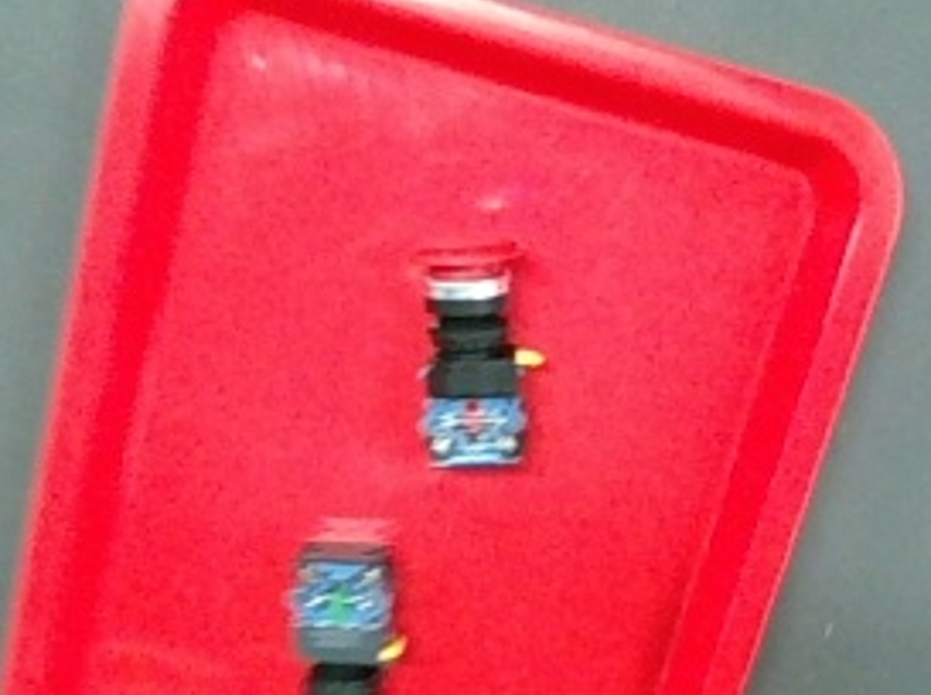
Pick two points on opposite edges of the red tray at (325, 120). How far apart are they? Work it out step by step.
True size ~ 26.5 cm
Edges: (63, 353), (786, 555)
Size in the image = sqrt((786 - 63)**2 + (555 - 353)**2) = 751 px
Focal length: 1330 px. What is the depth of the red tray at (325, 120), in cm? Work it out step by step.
Distance from the camera = focal length * true size / size in the image = 1330 * 26.5 / 751 = 46.9 cm
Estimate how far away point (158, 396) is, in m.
0.49
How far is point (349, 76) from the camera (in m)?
0.46
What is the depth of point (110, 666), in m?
0.52
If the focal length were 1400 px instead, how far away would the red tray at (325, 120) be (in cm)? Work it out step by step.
Distance from the camera = focal length * true size / size in the image = 1400 * 26.5 / 751 = 49.4 cm
